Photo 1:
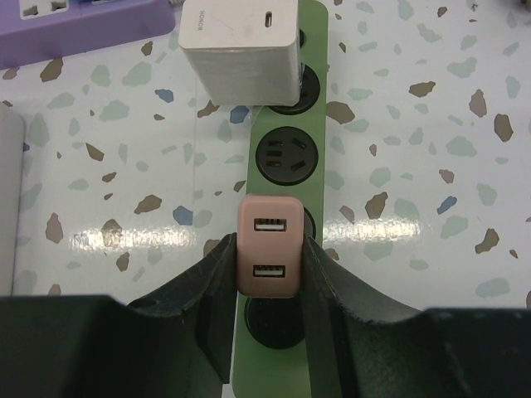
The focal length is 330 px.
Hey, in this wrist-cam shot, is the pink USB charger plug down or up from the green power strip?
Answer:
up
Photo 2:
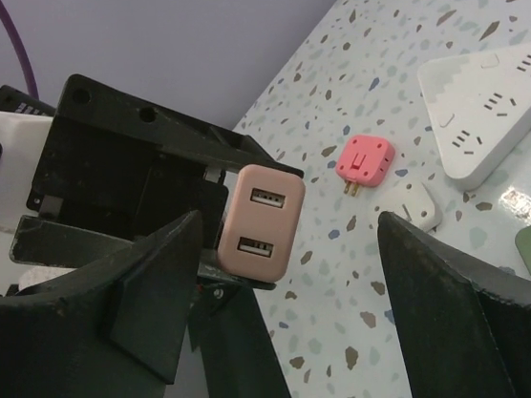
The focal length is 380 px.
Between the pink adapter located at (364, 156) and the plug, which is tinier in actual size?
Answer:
plug
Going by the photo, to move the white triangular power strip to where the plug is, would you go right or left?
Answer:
left
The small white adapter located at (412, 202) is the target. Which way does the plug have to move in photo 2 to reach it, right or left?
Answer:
right
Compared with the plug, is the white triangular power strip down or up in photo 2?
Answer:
up
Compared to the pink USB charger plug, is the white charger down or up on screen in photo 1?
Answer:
up
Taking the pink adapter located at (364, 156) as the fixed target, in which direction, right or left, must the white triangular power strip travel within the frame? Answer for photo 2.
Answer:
left
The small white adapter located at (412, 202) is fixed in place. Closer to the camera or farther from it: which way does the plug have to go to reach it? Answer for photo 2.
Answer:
farther
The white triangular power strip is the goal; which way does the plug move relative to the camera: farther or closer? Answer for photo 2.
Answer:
farther
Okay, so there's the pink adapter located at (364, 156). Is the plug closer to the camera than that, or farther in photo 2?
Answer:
closer
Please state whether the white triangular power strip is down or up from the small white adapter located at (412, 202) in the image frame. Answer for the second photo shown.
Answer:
up
